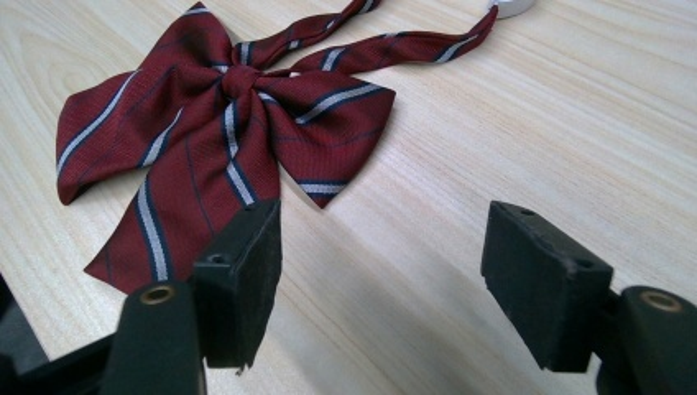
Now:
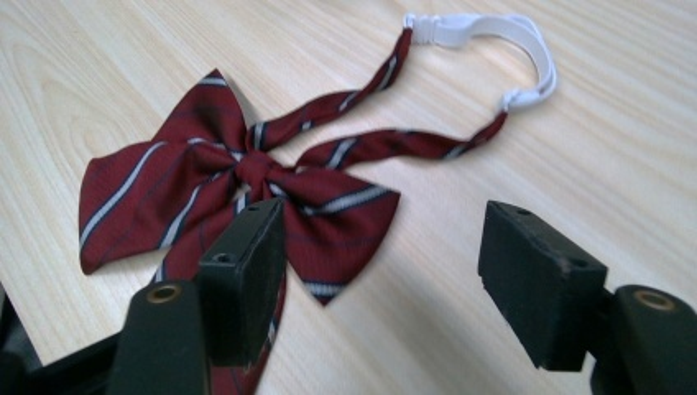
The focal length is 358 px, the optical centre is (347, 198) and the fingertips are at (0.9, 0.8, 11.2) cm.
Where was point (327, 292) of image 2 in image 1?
[324, 191]
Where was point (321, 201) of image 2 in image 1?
[313, 100]
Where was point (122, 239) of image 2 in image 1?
[101, 159]
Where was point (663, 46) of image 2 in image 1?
out of view
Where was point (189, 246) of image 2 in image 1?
[173, 159]
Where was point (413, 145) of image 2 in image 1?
[405, 49]
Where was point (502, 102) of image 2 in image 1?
[491, 1]
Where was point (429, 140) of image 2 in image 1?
[422, 42]
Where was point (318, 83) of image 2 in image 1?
[302, 11]
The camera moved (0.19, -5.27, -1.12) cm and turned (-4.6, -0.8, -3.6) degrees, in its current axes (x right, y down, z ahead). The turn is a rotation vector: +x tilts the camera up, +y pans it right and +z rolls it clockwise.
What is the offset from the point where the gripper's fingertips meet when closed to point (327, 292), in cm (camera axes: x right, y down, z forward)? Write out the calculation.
In image 1: (324, 191)
Lens distortion: small
With the camera's turn undone = (324, 191) rotated by (4.6, 0.8, 3.6) degrees = (330, 161)
Parallax in y = 161 − 292 = -131 px
Pixels from centre = 161 − 198 = -37 px
Depth = (focal length × move down − pixels from centre × move ahead) / parallax = (358 × (-5.27) − (-37) × (-1.12)) / (-131) = (-1886.66 − 41.44) / (-131) = -1928.1 / (-131) = 14.7 cm
Right of the camera = (x − centre x) × depth / focal length = (327 − 347) × 14.7 / 358 = -0.8 cm
Down from the camera = (y − centre y) × depth / focal length = (292 − 198) × 14.7 / 358 = 3.9 cm
From the fingertips = (right, down, depth) − fingertips = (-0.8, 3.9, 14.7) − (0.9, 0.8, 11.2) = (-1.7, 3.1, 3.5) cm
Between the fingers? no
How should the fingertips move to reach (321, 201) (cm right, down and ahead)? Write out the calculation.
In image 1: (313, 100)
Lens distortion: small
With the camera's turn undone = (313, 100) rotated by (4.6, 0.8, 3.6) degrees = (325, 67)
Parallax in y = 67 − 201 = -134 px
Pixels from centre = 67 − 198 = -131 px
Depth = (focal length × move down − pixels from centre × move ahead) / parallax = (358 × (-5.27) − (-131) × (-1.12)) / (-134) = (-1886.66 − 146.72) / (-134) = -2033.38 / (-134) = 15.2 cm
Right of the camera = (x − centre x) × depth / focal length = (321 − 347) × 15.2 / 358 = -1.1 cm
Down from the camera = (y − centre y) × depth / focal length = (201 − 198) × 15.2 / 358 = 0.1 cm
From the fingertips = (right, down, depth) − fingertips = (-1.1, 0.1, 15.2) − (0.9, 0.8, 11.2) = (-2.0, -0.7, 4.0) cm
Between the fingers? no
